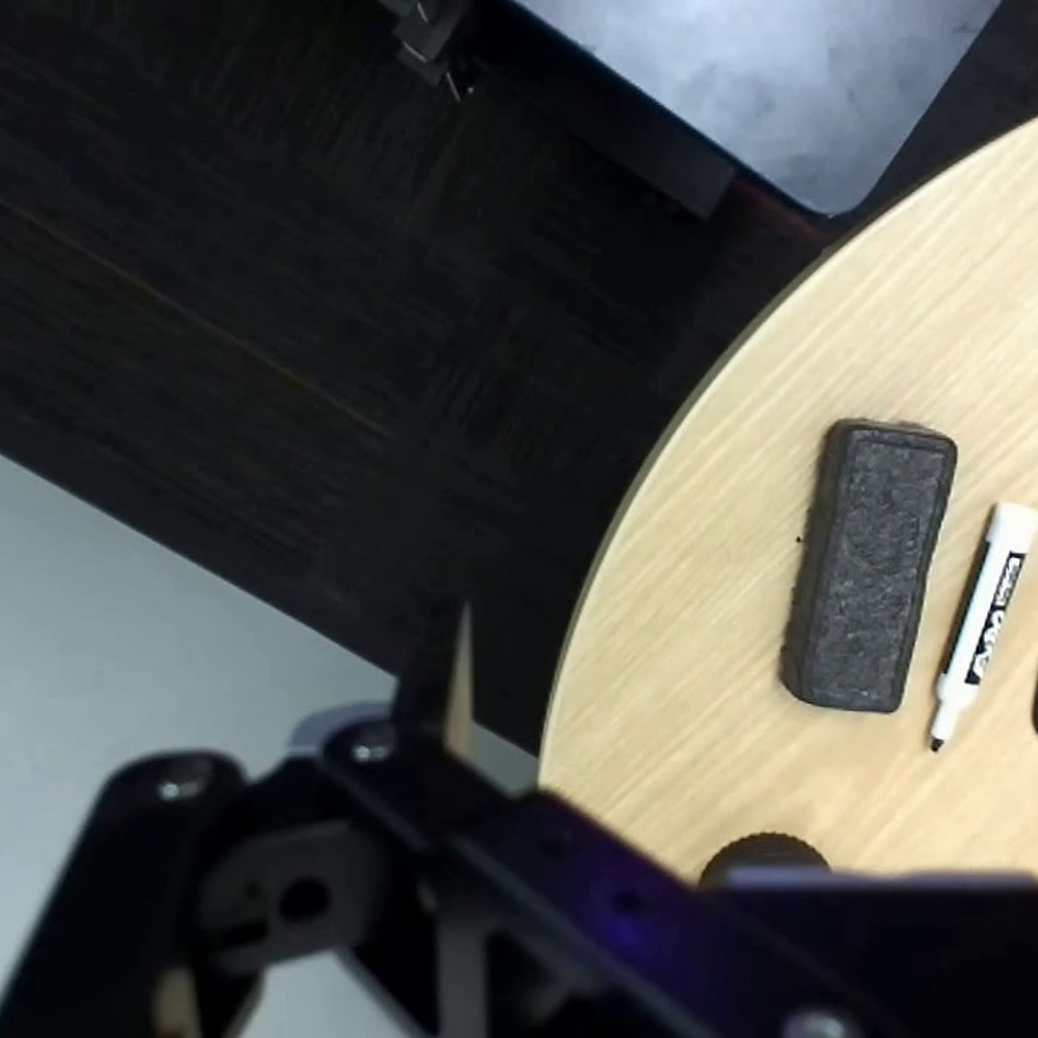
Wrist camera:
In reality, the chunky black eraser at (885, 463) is 52 mm wide.
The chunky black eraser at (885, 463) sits 439 mm from the camera.
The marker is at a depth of 460 mm.
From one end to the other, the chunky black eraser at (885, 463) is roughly 125 mm.
